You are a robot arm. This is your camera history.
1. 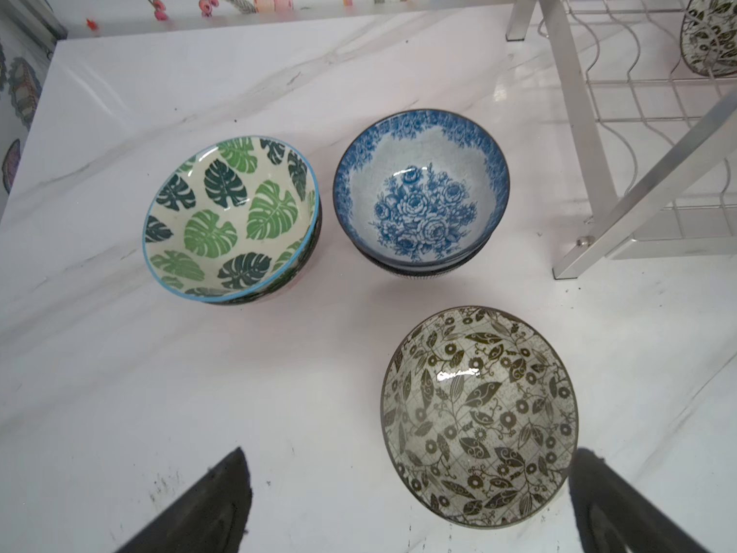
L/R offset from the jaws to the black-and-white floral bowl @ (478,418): Right 4.7cm
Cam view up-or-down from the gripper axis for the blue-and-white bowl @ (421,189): Up
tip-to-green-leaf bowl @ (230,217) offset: Left 14.5cm, up 1.4cm, forward 19.5cm
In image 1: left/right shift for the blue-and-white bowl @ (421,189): Right 0.9cm
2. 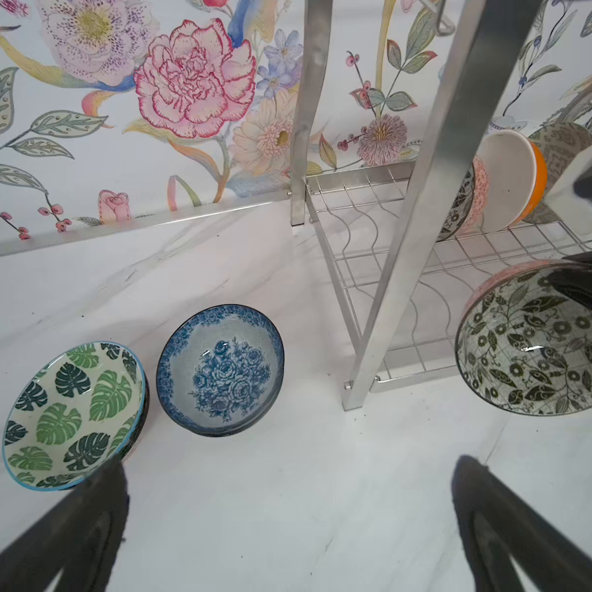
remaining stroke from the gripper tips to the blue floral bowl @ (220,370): 21.0cm
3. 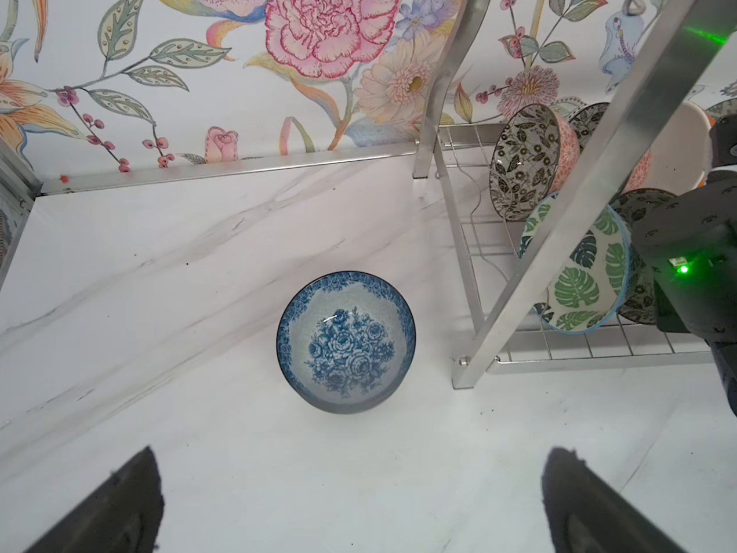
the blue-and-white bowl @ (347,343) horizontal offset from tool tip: Left 0.5cm
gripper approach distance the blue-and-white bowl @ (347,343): 23.2cm
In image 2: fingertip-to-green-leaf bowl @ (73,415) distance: 32.3cm
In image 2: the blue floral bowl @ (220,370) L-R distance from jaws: Left 7.3cm
